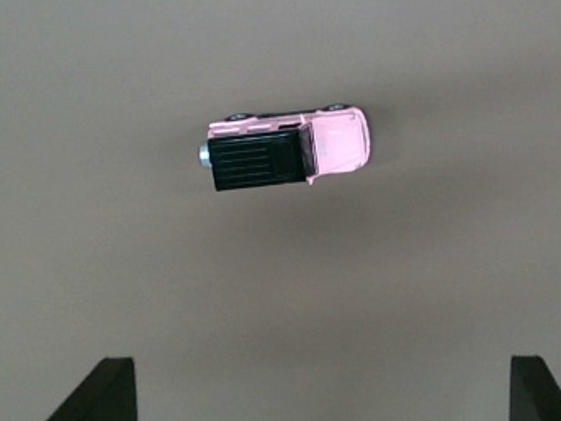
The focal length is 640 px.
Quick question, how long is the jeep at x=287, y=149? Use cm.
13.4 centimeters.
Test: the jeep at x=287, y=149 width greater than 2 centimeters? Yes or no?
Yes.
